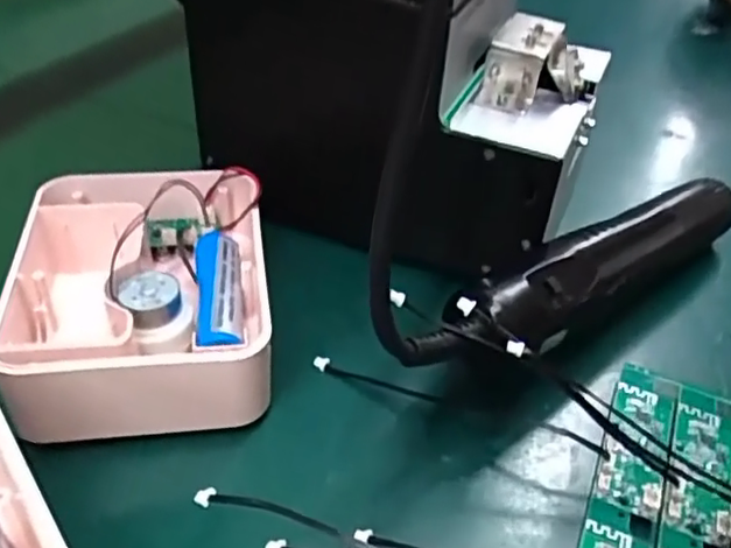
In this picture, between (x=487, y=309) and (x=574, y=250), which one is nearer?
(x=487, y=309)

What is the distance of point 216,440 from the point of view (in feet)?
0.89

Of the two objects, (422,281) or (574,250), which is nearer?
(574,250)

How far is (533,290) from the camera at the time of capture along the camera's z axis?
27.0 cm

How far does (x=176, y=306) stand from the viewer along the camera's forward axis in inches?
11.10

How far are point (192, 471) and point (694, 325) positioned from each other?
0.24m

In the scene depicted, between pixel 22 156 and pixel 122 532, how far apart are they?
314mm

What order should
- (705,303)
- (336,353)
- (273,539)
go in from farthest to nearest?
(705,303), (336,353), (273,539)

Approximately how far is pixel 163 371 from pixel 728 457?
21.3cm

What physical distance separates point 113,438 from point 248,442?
0.164 ft

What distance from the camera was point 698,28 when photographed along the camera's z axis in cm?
63.0

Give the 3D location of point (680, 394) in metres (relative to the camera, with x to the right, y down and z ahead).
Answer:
(0.131, 0.050, 0.297)

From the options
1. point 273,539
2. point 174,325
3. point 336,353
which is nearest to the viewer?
point 273,539

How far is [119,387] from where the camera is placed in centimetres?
24.6

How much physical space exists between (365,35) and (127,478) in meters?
0.20

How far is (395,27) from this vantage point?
288mm

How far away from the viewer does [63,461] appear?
10.04 inches

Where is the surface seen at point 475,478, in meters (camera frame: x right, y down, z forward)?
(0.041, 0.077, 0.269)

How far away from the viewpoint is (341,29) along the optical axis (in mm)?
295

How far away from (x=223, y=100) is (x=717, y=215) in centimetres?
25.6

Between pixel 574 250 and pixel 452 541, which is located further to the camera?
pixel 574 250

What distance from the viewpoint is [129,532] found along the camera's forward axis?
241 mm

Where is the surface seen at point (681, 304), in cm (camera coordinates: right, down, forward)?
(15.4, 1.5, 34.8)
